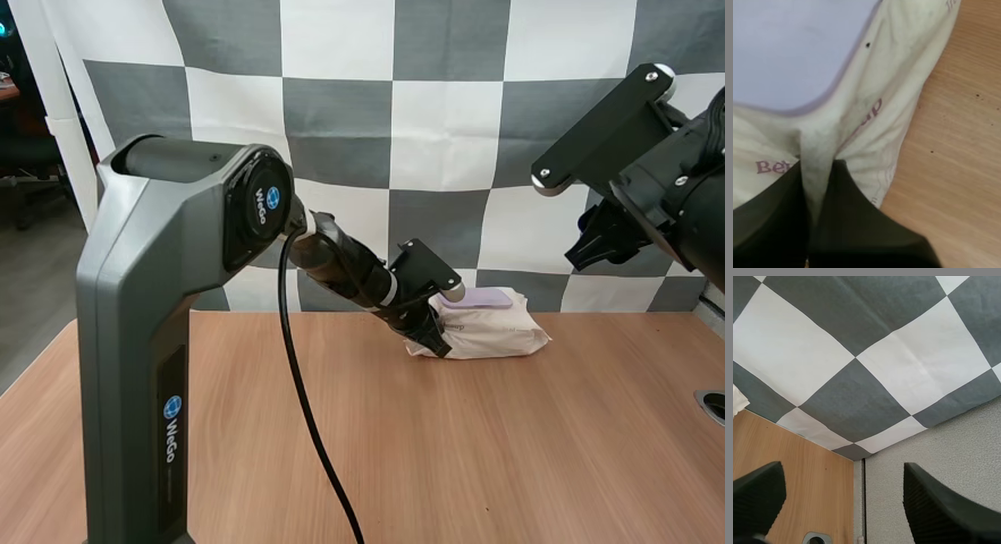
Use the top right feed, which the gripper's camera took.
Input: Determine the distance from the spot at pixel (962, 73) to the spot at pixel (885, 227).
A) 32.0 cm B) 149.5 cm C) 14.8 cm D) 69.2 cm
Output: C) 14.8 cm
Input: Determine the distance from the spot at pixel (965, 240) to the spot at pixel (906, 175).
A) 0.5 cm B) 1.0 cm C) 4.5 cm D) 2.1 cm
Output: C) 4.5 cm
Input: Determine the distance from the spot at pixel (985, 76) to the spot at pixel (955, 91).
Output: 2.4 cm
